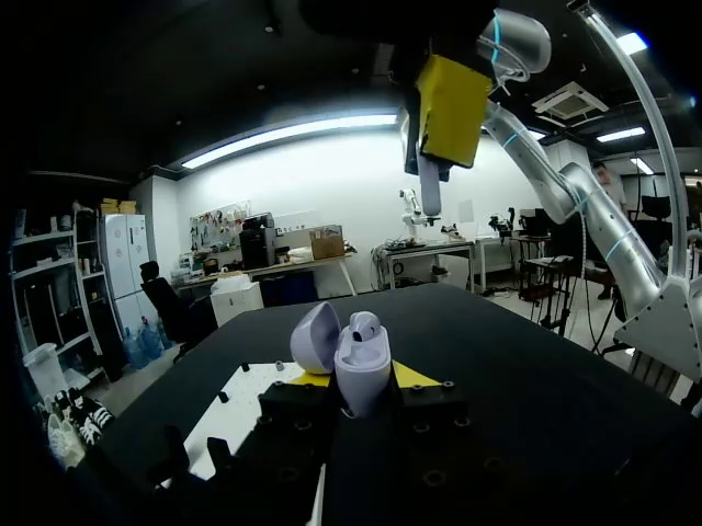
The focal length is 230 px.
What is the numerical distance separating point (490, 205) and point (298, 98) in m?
3.082

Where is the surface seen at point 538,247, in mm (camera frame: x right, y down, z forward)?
(2395, -407, 2587)

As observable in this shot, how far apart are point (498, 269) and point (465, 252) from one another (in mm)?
1102

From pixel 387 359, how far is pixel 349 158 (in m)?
3.265

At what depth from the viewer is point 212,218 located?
9.429 ft

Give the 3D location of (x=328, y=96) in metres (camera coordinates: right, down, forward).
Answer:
(-0.501, -2.329, 2.315)

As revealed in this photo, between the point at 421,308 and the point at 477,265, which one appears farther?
the point at 477,265

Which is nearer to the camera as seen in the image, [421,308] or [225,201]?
[421,308]

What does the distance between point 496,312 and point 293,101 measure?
10.639 feet

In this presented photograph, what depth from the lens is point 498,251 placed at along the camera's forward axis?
10.292ft

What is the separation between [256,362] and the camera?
345mm

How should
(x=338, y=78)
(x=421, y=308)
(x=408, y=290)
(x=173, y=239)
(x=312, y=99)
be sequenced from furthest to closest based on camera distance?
(x=173, y=239), (x=312, y=99), (x=338, y=78), (x=408, y=290), (x=421, y=308)

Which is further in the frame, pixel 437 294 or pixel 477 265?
pixel 477 265

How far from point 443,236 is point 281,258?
2.019 m

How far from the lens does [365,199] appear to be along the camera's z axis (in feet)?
9.703

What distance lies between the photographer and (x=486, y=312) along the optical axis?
427mm

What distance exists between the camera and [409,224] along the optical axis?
271.5 cm

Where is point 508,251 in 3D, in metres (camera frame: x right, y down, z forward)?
(2.219, -0.387, 3.144)

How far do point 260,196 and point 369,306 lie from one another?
3011 mm

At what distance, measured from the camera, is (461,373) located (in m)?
0.257

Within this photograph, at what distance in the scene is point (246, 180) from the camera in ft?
9.379

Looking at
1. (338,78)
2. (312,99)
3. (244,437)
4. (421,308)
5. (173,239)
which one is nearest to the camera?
(244,437)

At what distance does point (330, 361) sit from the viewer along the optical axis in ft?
0.312
